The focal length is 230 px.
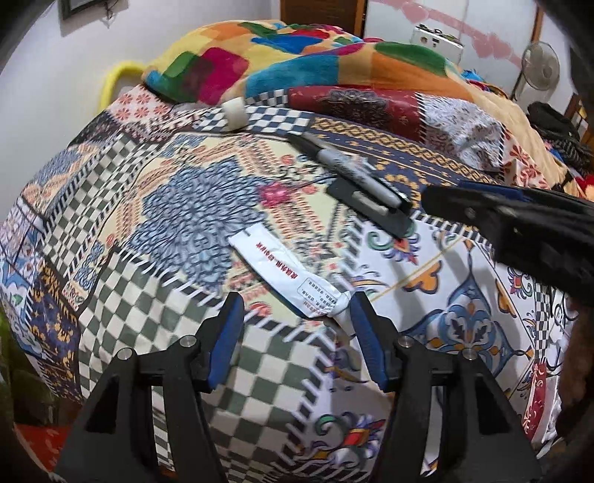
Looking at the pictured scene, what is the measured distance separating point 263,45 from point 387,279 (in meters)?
0.55

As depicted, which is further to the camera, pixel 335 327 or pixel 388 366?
pixel 335 327

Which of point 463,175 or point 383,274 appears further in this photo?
point 463,175

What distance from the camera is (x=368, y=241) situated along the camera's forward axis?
6.35 inches

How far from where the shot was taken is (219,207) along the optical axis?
17.7 cm

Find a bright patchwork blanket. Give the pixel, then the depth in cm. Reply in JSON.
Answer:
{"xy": [297, 63], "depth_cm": 30.0}

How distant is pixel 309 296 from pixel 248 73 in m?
0.46

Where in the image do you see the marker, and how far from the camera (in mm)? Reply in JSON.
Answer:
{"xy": [356, 171], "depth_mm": 184}

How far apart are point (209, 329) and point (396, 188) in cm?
18.3

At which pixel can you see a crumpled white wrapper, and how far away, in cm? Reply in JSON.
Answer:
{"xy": [286, 273], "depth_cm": 14.7}

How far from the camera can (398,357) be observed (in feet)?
0.23

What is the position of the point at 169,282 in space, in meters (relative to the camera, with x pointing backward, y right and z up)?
(-0.142, -0.091, -0.031)

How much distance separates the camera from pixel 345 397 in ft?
0.35

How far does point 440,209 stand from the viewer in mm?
107

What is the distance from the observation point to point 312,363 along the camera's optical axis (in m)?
0.12

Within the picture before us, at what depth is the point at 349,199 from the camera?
17.8 cm

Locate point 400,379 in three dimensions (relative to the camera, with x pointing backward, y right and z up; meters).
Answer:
(-0.061, 0.035, -0.047)

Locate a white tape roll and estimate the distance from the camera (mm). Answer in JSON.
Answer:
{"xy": [235, 113], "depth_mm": 217}

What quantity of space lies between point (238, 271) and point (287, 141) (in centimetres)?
14.6

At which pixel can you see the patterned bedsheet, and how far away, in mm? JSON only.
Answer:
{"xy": [149, 297], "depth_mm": 135}

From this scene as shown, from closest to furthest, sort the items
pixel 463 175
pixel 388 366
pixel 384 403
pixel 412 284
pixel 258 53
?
1. pixel 388 366
2. pixel 384 403
3. pixel 412 284
4. pixel 463 175
5. pixel 258 53

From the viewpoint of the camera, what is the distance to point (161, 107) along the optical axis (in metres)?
0.44
